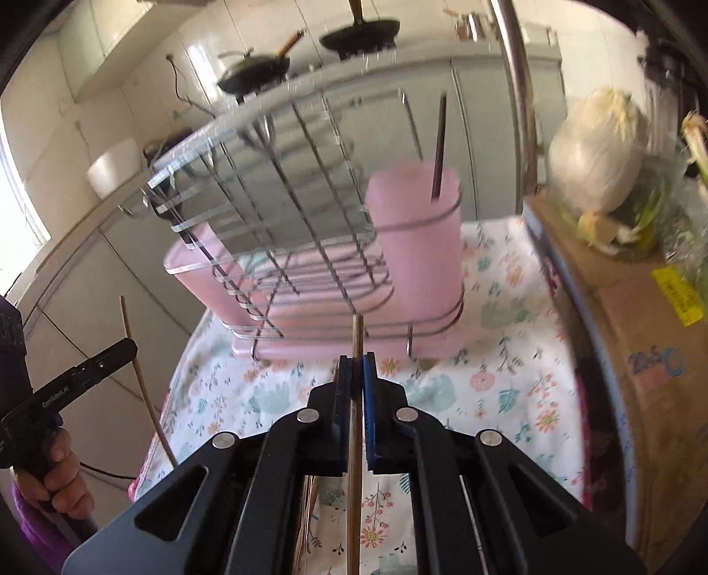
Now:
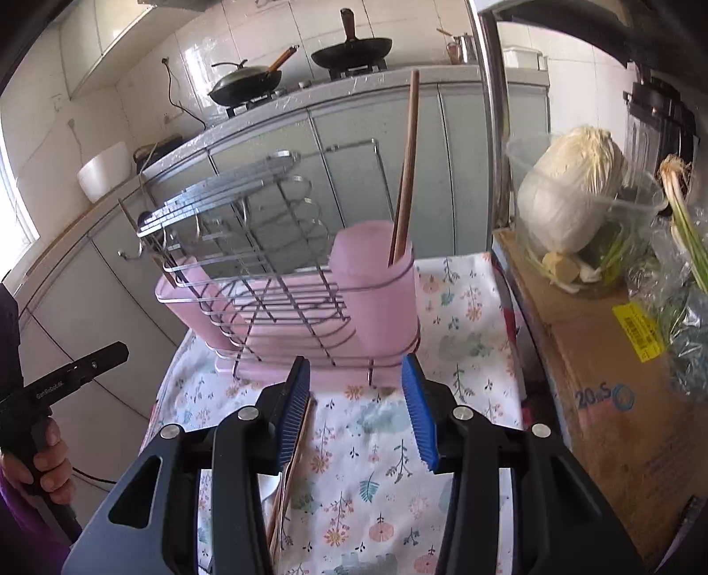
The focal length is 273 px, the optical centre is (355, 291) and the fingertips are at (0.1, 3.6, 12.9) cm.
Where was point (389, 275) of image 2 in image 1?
[436, 211]
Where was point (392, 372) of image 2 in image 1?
[434, 341]
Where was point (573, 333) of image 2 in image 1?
[619, 295]
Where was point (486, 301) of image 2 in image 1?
[526, 265]
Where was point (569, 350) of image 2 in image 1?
[617, 314]
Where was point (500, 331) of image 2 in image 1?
[544, 295]
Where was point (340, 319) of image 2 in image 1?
[373, 286]
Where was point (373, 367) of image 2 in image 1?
[412, 336]
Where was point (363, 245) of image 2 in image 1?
[402, 187]
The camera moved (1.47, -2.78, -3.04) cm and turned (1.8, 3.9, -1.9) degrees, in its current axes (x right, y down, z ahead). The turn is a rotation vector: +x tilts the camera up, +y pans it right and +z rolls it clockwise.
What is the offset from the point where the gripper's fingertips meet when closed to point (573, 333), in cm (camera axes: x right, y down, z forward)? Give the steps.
Match in image 1: (619, 295)
Lens distortion: too large to triangulate
Depth ≈ 23.3 cm
Right of the camera ≈ 24.6 cm
Down from the camera ≈ 4.7 cm
Offset = (right, down, depth) - fingertips = (24.6, 4.7, 23.3) - (0.1, 3.6, 12.9) = (24.5, 1.1, 10.4) cm
If I closed now, would that point be between the fingertips? no
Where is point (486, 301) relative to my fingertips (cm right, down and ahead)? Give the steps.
Match in image 1: (526, 265)
Lens distortion: too large to triangulate
Depth ≈ 31.7 cm
Right of the camera ≈ 16.4 cm
Down from the camera ≈ 1.3 cm
Offset = (right, down, depth) - fingertips = (16.4, 1.3, 31.7) - (0.1, 3.6, 12.9) = (16.3, -2.3, 18.8) cm
If I closed now, would that point be between the fingertips? no
